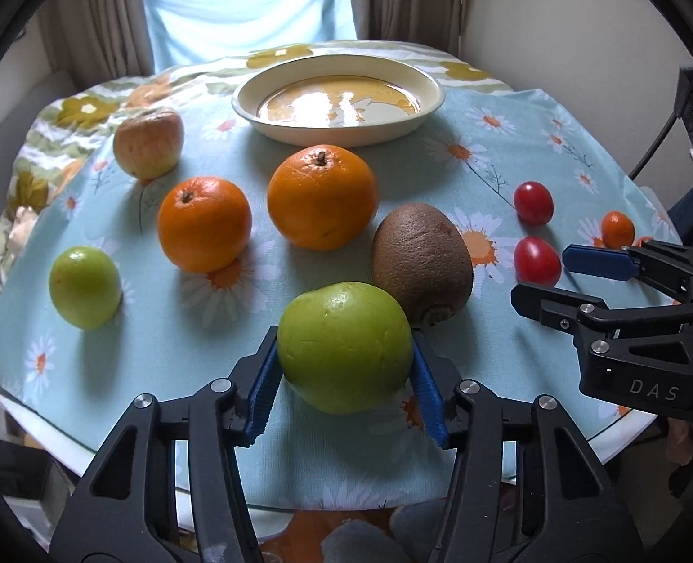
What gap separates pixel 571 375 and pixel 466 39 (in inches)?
60.50

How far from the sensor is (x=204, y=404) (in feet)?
0.22

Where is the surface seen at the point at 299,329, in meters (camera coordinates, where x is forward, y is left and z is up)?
(0.091, 0.016, -0.016)

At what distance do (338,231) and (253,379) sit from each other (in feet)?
0.26

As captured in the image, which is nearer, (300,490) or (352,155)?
(300,490)

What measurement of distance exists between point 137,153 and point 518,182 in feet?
1.04

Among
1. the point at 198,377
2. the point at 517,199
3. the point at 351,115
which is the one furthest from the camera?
the point at 351,115

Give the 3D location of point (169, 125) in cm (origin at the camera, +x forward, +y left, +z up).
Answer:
(16.7, 14.7, 12.5)

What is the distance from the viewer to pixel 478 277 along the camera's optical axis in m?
0.15

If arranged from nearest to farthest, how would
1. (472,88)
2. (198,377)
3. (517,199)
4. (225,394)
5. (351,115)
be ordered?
(225,394) < (198,377) < (517,199) < (351,115) < (472,88)

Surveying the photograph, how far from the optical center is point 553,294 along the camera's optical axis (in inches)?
4.00

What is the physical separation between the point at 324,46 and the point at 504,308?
113.4 cm

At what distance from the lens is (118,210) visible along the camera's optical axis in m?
0.18

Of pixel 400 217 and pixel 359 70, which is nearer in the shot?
pixel 400 217

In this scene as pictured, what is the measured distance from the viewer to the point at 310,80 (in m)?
0.26

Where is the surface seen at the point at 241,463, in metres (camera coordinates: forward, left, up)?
(0.102, 0.048, -0.086)

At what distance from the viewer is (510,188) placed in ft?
0.61

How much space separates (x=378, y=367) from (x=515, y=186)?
0.19 m

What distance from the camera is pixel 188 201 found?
12.3cm

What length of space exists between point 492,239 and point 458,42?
148.8 cm

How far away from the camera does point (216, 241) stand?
0.13 metres

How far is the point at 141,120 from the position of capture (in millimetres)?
150

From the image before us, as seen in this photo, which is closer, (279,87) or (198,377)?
(198,377)
